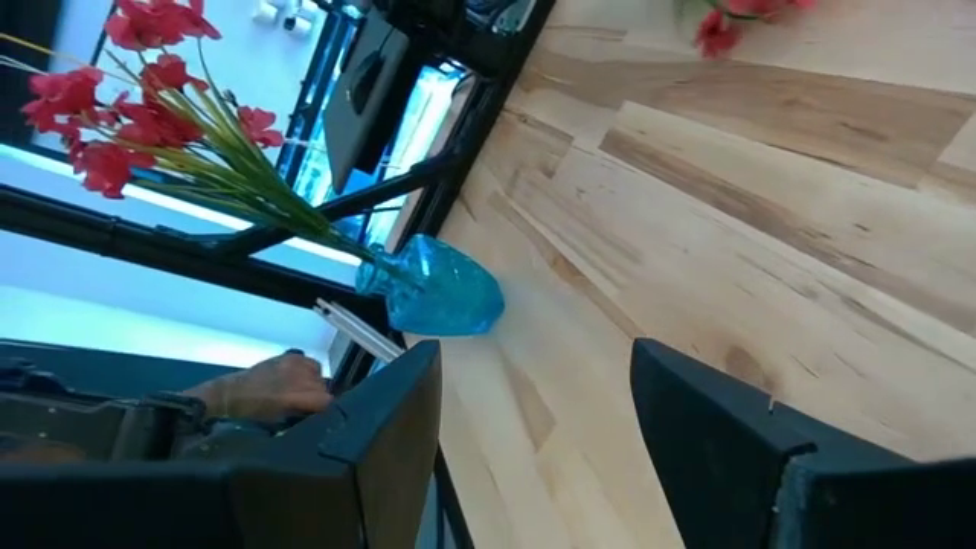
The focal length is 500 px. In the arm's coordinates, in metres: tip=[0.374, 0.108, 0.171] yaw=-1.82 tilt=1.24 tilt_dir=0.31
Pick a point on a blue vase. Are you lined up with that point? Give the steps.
Blue vase: pixel (435, 287)
Spot straight below the gripper: (906, 458)
Error right in the image ≈ -0.251 m
Error up in the image ≈ 0.175 m
Image right, in the arm's axes = (cos(yaw), sin(yaw)) = (cos(-1.82), sin(-1.82)) = (-0.247, -0.969)
Image up, in the arm's axes = (-sin(yaw), cos(yaw)) = (0.969, -0.247)
Move = error right × image right + error up × image up = -0.251 × (-0.247, -0.969) + 0.175 × (0.969, -0.247) = (0.232, 0.200) m
New position = tip + move = (0.374, 0.108) + (0.232, 0.200) = (0.606, 0.308) m
Length of the move = √(0.232² + 0.200²) = 0.306 m
Lined up (within 0.02 m)? 0.306 ≥ 0.02, so no
